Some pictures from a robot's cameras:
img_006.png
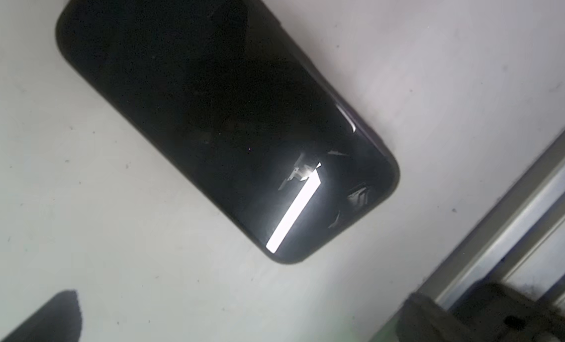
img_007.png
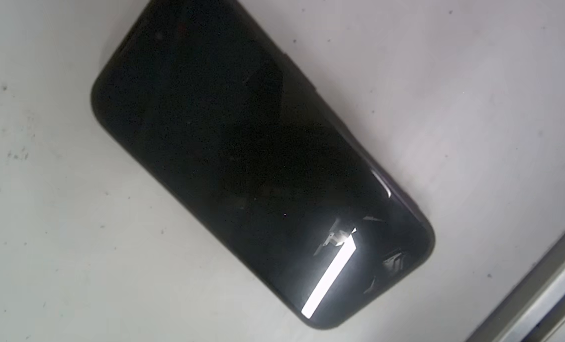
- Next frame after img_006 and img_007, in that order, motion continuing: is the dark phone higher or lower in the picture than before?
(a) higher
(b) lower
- (b)
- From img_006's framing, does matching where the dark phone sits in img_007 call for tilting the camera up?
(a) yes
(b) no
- (a)
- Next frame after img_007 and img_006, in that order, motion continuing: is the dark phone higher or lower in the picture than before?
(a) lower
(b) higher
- (b)
